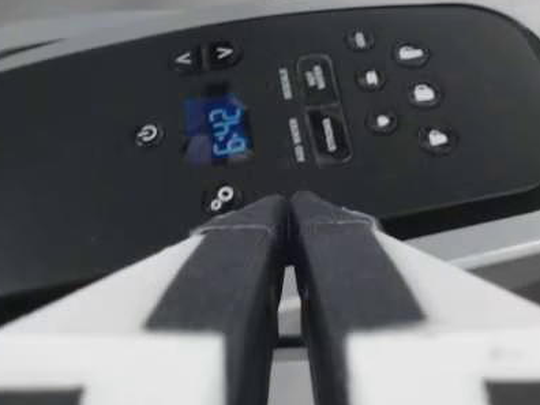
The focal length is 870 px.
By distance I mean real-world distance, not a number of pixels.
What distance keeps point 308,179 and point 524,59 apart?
75 millimetres

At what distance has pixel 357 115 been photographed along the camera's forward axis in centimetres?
23.9

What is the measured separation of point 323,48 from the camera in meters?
0.253

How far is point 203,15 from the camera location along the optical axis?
27.0 centimetres

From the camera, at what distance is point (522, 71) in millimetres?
245

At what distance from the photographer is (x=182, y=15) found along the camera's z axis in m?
0.273

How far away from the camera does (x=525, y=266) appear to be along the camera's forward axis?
0.226 meters

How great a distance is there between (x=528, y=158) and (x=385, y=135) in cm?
3.8

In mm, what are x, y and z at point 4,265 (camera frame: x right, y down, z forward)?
(-69, 16, 228)

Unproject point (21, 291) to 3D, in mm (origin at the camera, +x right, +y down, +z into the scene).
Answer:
(-63, 23, 224)

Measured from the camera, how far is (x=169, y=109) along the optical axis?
0.805 feet

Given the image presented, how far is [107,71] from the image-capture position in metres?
0.258

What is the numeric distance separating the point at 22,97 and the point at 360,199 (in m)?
0.107

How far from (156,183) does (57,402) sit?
0.172m

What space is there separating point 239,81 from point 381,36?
0.044 m

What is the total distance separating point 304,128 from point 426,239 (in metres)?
0.045

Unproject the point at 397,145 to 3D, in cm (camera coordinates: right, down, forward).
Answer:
(3.4, -1.5, 23.2)

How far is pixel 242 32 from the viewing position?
0.259 meters
